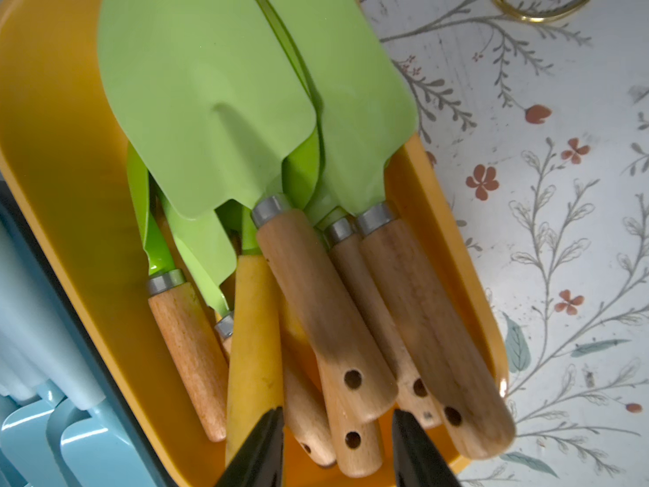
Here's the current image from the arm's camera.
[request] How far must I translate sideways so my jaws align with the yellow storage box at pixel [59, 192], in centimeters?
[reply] 13.8 cm left.
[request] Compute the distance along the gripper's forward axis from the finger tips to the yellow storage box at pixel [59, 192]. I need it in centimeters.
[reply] Approximately 7.8 cm.
